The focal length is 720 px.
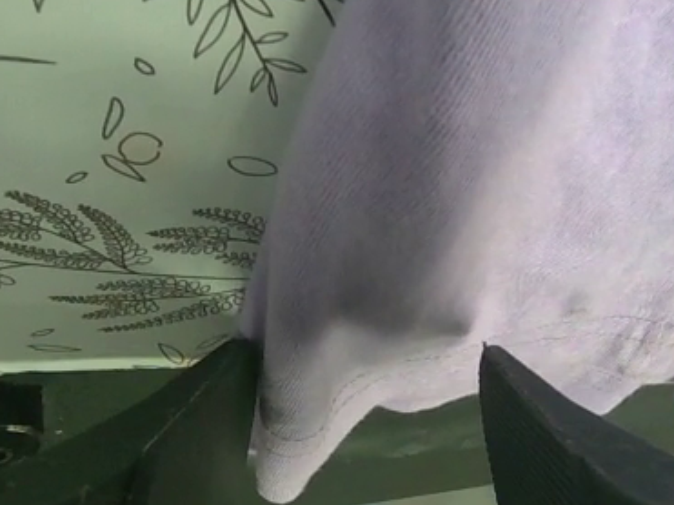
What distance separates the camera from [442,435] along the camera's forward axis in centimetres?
23.8

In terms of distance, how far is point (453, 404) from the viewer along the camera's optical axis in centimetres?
21.5

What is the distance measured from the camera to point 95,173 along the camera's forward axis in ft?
0.326

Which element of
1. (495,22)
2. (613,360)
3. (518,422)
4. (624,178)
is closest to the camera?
(495,22)

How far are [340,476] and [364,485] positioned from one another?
2.2 cm

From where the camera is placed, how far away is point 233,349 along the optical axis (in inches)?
5.39

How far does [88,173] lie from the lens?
0.324 ft

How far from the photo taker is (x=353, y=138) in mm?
98

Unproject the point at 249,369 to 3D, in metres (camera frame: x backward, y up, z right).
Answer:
(-0.142, -0.023, -0.017)

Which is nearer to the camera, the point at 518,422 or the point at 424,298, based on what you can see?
the point at 518,422

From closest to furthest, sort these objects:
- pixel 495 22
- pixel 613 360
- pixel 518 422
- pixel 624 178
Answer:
1. pixel 495 22
2. pixel 518 422
3. pixel 624 178
4. pixel 613 360

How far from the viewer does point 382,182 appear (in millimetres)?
105

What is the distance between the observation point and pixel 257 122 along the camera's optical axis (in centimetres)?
9.9

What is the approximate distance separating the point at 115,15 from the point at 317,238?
0.150 feet

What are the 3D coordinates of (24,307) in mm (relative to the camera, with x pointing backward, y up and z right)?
(-120, -9, -52)

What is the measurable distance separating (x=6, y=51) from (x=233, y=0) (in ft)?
0.084

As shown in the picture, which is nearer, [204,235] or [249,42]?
[249,42]

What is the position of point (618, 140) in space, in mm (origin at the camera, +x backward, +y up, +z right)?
(-118, 19, 47)

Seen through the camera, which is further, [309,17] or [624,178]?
[624,178]

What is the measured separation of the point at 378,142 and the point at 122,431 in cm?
5.2

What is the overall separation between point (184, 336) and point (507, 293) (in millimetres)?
67

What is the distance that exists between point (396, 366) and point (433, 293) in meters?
0.034

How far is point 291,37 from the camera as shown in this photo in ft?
0.290
